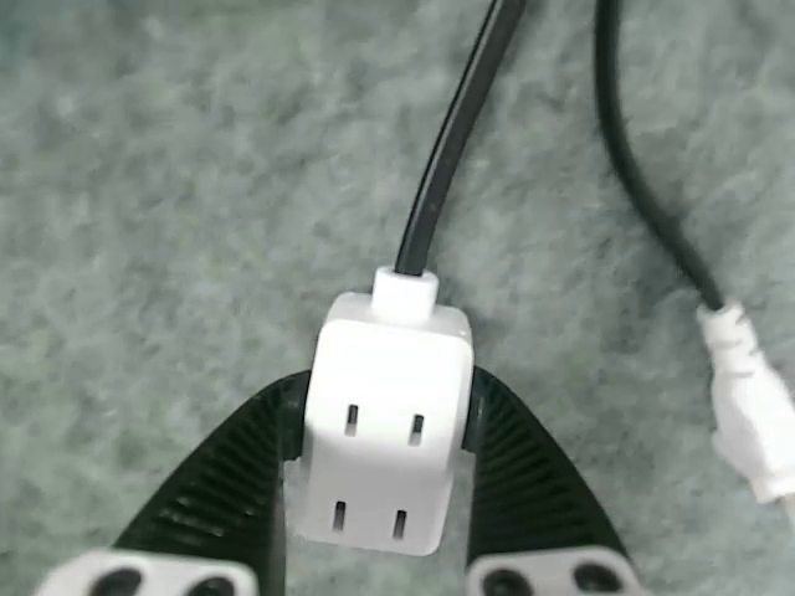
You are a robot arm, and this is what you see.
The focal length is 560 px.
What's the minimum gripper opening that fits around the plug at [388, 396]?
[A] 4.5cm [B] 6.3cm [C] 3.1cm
C

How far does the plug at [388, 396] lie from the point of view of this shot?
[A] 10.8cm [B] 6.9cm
A

